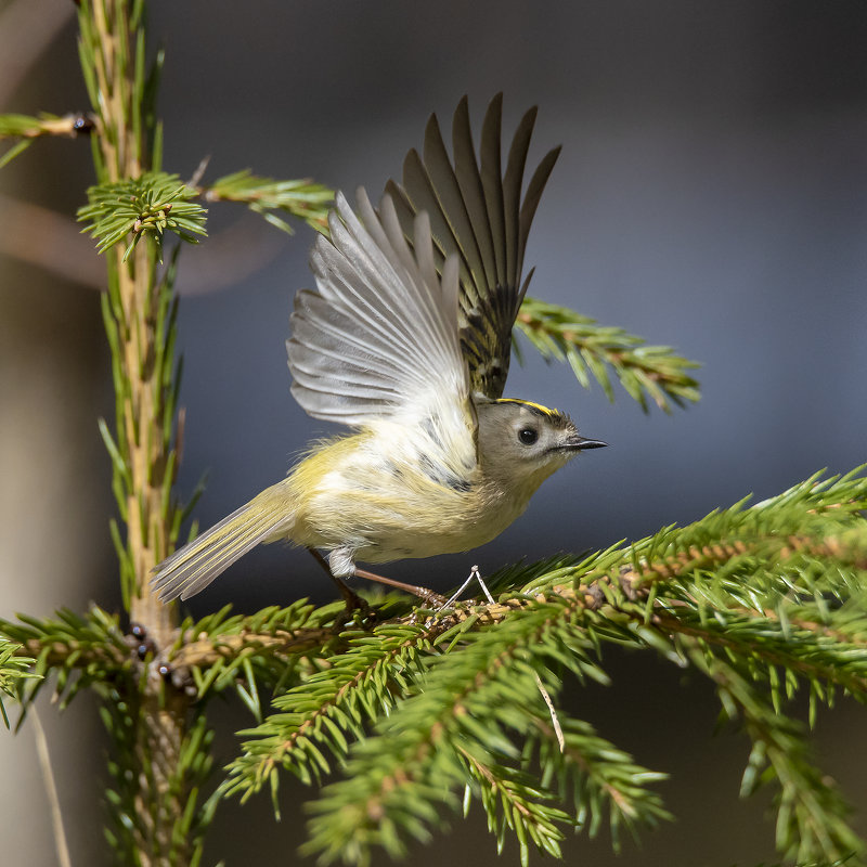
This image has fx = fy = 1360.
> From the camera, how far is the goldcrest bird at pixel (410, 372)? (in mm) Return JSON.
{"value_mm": 237}
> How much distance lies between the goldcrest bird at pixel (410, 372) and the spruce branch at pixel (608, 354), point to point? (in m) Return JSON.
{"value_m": 0.041}
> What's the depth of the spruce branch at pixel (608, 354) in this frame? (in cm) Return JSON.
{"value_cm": 25.5}
